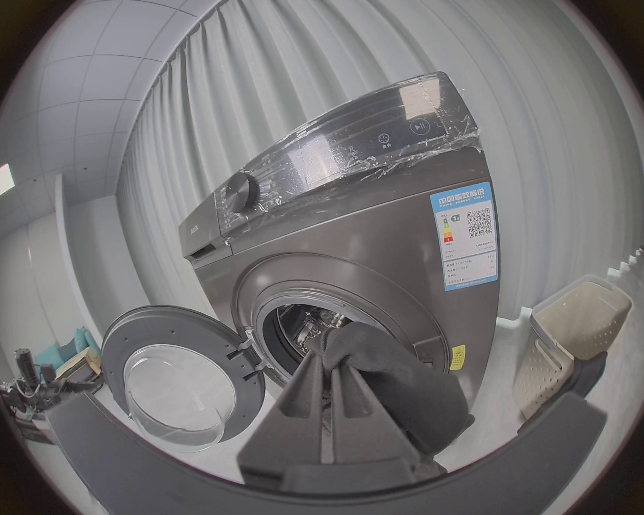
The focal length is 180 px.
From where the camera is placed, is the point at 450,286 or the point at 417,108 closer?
the point at 417,108

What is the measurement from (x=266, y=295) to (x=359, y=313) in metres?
0.174

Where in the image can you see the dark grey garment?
(395, 390)

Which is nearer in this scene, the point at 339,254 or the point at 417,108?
the point at 417,108

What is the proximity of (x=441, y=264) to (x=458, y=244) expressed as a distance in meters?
0.029

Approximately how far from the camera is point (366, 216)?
183mm

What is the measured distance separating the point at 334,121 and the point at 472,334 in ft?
1.023

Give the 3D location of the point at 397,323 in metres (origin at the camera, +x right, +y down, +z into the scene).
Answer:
(0.105, 0.092, 0.223)

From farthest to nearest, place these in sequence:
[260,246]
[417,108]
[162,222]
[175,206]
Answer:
[162,222], [175,206], [260,246], [417,108]

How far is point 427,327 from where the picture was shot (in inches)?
7.97

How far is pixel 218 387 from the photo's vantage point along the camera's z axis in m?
0.332

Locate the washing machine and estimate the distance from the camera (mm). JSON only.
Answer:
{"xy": [376, 221], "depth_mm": 182}

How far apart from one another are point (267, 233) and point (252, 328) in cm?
26.1

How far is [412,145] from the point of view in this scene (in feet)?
0.440

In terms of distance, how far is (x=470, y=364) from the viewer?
18.8 centimetres

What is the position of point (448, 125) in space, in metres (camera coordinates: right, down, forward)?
(0.116, -0.121, 0.114)

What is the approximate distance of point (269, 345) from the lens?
1.258 ft

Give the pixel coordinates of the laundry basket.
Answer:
(579, 315)

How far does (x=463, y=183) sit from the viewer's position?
0.133 meters

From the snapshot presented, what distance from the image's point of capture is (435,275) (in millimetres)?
175
